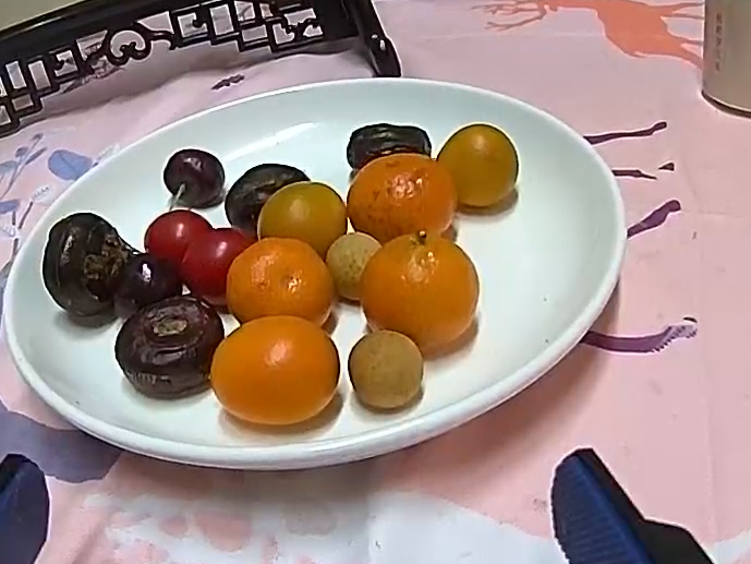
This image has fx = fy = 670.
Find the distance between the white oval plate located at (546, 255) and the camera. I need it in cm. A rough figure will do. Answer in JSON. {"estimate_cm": 26}
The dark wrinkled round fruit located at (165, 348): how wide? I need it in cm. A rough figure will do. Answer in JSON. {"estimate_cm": 4}
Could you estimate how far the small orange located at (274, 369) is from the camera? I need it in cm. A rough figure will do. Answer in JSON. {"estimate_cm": 20}
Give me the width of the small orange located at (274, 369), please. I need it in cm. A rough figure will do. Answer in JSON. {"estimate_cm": 4}
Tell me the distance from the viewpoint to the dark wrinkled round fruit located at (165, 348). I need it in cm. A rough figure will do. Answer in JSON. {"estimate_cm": 23}
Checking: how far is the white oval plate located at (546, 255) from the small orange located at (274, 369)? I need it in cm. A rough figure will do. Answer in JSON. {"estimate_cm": 13}
